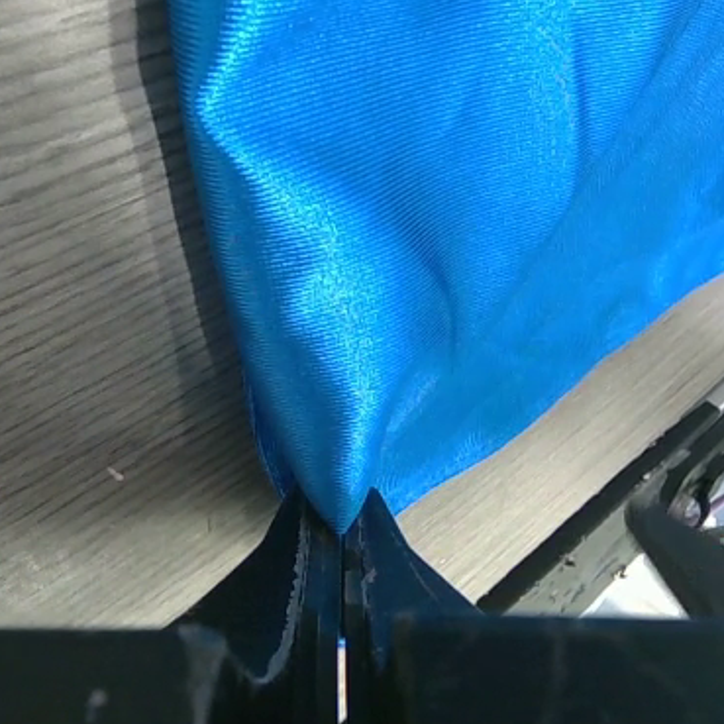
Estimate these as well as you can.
from the fingertips, is the blue cloth at (483, 138) under 4 centimeters away
=> no
